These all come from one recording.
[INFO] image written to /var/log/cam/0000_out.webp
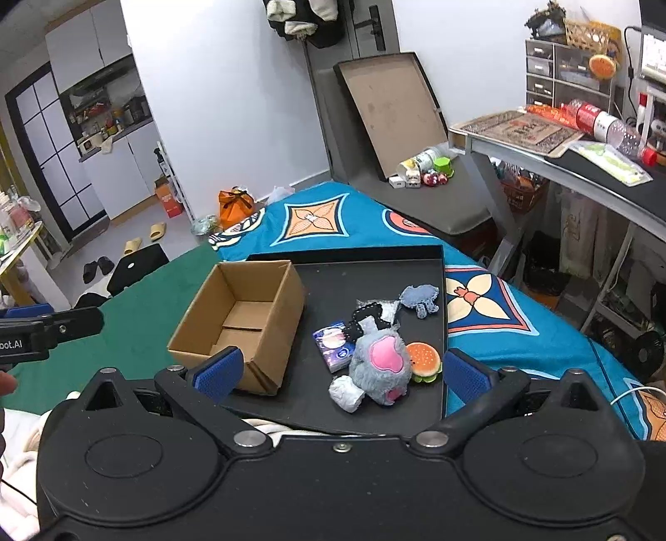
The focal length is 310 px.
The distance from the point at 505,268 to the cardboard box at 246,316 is 69 cm.
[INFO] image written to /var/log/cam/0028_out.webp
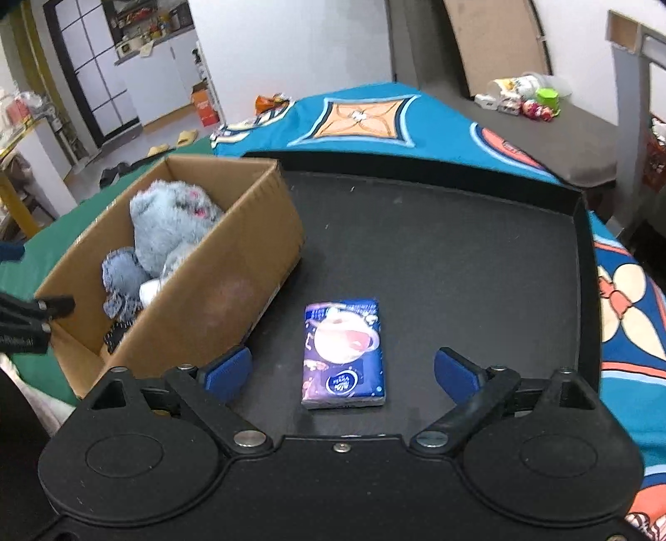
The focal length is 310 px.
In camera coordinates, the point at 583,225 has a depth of 21 cm.
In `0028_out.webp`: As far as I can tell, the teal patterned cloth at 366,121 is 43 cm from the camera.
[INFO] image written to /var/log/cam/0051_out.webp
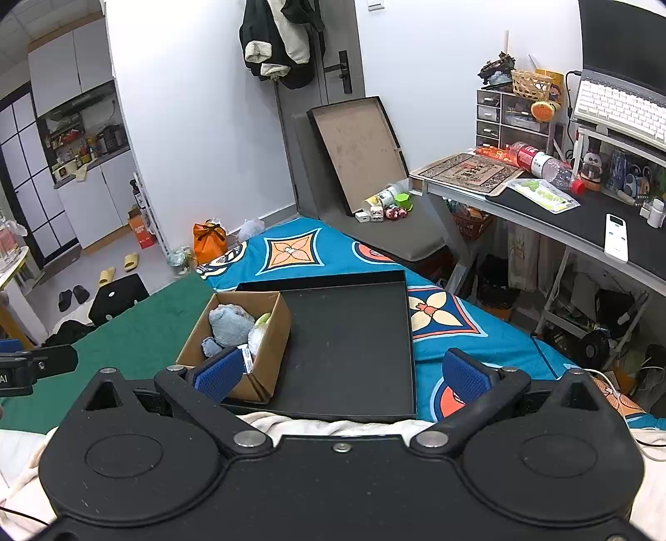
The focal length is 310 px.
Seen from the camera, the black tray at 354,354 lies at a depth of 54 cm.
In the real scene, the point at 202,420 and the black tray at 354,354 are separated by 50 cm, point to point.
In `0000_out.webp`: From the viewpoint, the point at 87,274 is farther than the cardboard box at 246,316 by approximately 107 cm.
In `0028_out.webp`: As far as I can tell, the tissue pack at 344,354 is 18 cm from the camera.
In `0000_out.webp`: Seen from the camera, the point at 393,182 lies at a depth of 85 cm.
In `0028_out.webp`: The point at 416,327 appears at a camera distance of 21 cm.
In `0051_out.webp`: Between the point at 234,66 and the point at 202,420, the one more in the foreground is the point at 202,420.
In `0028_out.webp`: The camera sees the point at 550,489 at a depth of 3 cm.
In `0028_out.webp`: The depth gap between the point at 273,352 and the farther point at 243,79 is 93 cm.
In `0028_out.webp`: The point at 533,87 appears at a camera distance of 49 cm.
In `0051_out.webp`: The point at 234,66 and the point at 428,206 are 143 cm apart.
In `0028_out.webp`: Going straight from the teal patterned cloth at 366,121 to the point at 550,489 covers 48 cm.
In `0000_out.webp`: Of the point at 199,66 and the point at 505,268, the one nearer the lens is the point at 505,268.
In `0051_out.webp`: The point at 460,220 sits 78 cm from the camera.
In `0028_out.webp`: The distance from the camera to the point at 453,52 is 50 cm.
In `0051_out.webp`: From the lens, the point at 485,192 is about 51 cm away.
